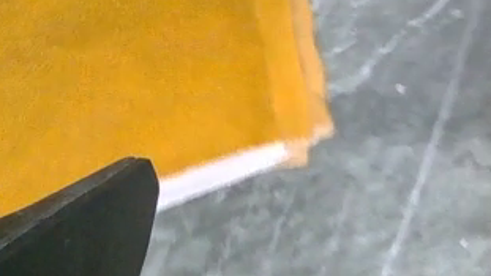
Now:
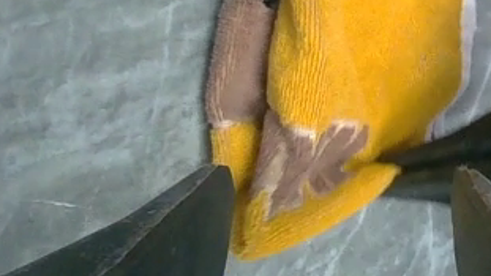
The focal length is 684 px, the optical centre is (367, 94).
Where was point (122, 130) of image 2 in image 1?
out of view
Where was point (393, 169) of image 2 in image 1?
out of view
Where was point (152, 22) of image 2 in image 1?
out of view
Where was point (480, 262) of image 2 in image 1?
on the gripper
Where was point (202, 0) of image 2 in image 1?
out of view
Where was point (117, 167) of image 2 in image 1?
out of view
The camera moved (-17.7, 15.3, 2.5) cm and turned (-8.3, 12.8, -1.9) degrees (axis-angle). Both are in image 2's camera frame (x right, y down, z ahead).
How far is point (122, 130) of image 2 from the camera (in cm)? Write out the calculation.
In image 1: out of view, so can't triangulate
Depth by eye ≈ 21.9 cm
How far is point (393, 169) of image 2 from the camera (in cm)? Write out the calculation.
In image 1: out of view, so can't triangulate
Depth by eye ≈ 27.8 cm
